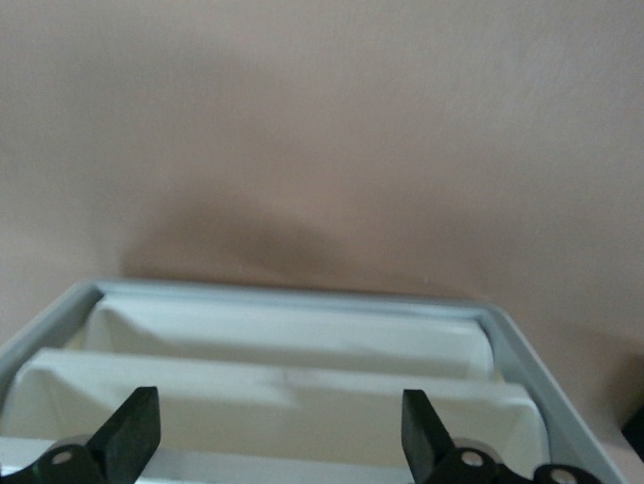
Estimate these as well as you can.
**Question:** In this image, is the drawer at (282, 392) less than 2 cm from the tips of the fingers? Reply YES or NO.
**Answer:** NO

